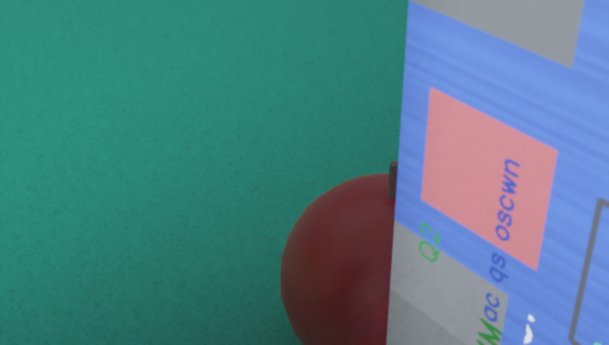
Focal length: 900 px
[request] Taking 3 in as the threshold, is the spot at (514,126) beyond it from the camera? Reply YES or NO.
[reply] YES
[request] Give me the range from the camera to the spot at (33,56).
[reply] 17.2 in
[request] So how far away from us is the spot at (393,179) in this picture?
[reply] 9.1 in
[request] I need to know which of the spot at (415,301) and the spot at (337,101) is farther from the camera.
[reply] the spot at (337,101)
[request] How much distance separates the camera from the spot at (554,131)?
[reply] 5.0 in
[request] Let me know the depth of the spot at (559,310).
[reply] 5.5 in
